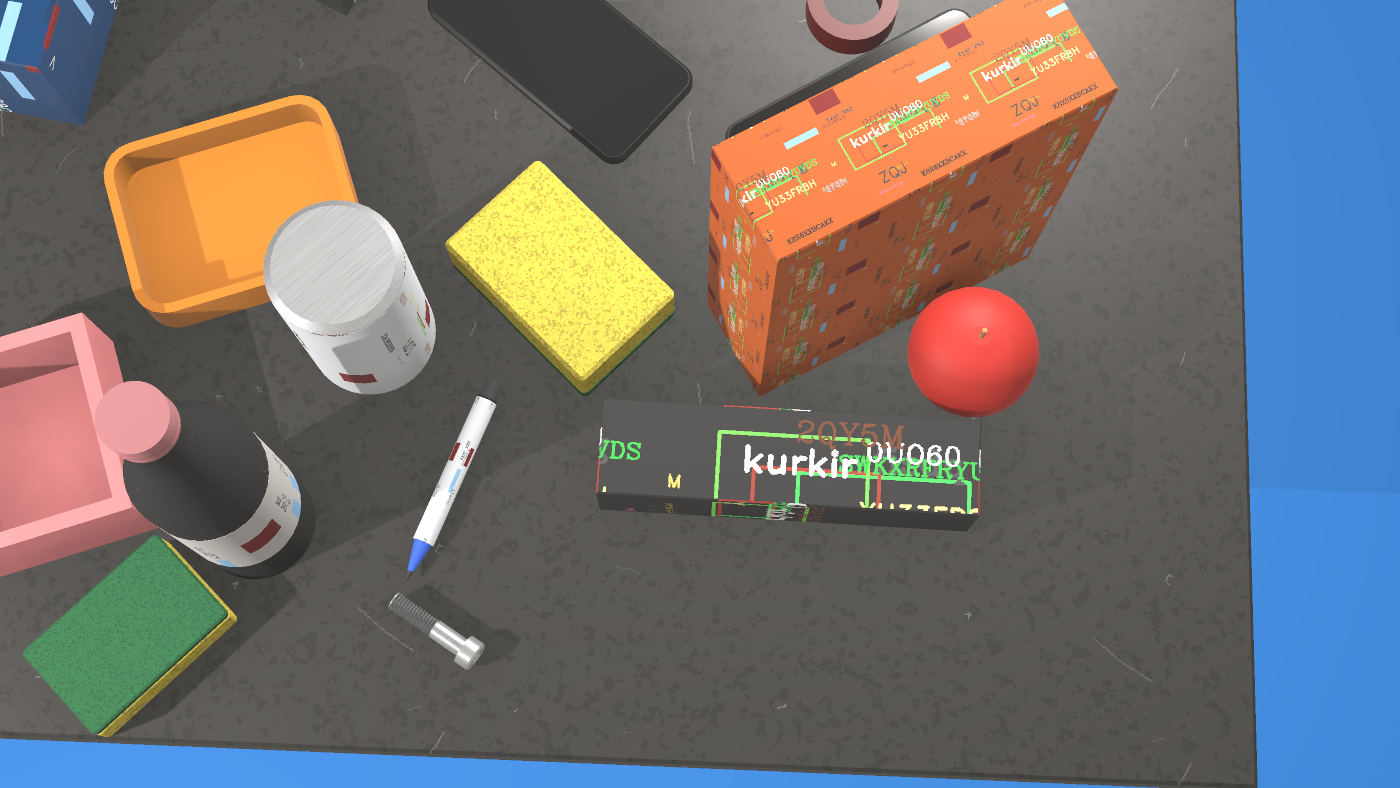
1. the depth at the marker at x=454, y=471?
39.3in
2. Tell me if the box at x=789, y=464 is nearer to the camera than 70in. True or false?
true
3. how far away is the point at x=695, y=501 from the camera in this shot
38.1in
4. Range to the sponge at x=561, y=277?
39.3in
